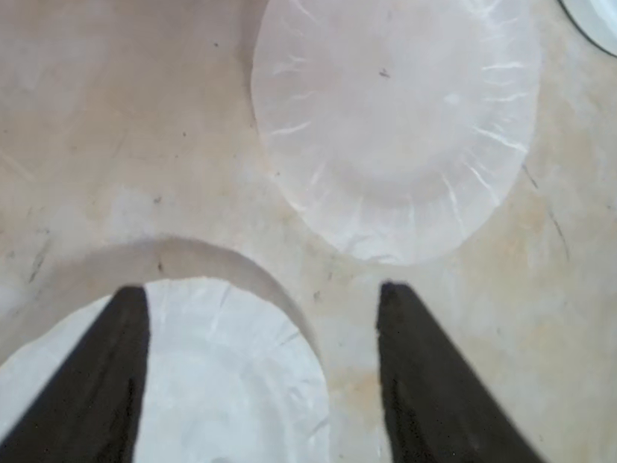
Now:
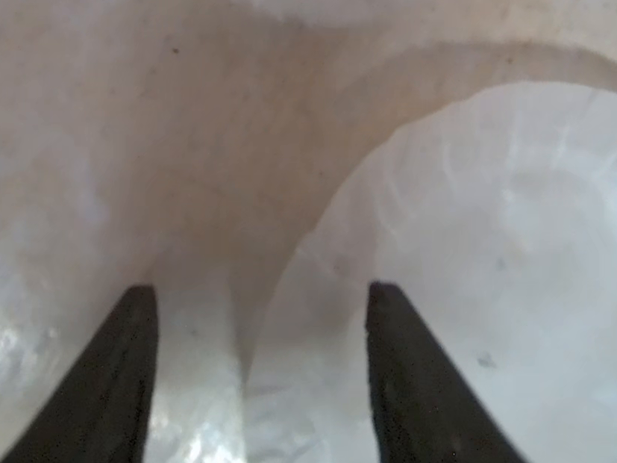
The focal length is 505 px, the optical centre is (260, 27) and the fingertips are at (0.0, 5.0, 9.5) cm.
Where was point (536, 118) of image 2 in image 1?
out of view
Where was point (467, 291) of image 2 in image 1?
[372, 30]
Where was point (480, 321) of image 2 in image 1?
[380, 49]
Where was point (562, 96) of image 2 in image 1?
out of view
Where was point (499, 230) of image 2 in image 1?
out of view
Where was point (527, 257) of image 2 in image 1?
[403, 12]
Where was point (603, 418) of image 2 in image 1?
[449, 112]
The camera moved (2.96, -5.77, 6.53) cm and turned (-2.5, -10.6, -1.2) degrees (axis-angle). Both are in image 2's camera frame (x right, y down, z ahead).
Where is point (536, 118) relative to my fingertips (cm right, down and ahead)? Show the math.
Match in image 1: out of view, so can't triangulate
Estimated depth ≈ 10.0 cm
Right of the camera = (x - centre x) × depth / focal length = (536 - 260) × 10.0 / 505 = 5.5 cm
Down from the camera = (y - centre y) × depth / focal length = (118 - 27) × 10.0 / 505 = 1.8 cm
Offset = (right, down, depth) - fingertips = (5.5, 1.8, 10.0) - (0.0, 5.0, 9.5) = (5.5, -3.2, 0.5) cm
Would the fingertips close on that exact spot? no
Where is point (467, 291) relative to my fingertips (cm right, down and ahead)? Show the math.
Match in image 1: (372, 30)
Lens distortion: small
Without the rotation = (372, 30) rotated by (2.5, 10.6, 1.2) degrees = (476, 11)
Parallax in y = 11 - 291 = -280 px
Pixels from centre = 11 - 27 = -16 px
Depth = (focal length × move down - pixels from centre × move ahead) / parallax = (505 × (-5.77) - (-16) × 6.53) / (-280) = (-2913.85 - (-104.48)) / (-280) = -2809.37 / (-280) = 10.0 cm
Right of the camera ≈ 4.1 cm
Down from the camera ≈ 4.9 cm
Offset = (right, down, depth) - fingertips = (4.1, 4.9, 10.0) - (0.0, 5.0, 9.5) = (4.1, -0.1, 0.5) cm
Would the fingertips close on that exact spot? maybe
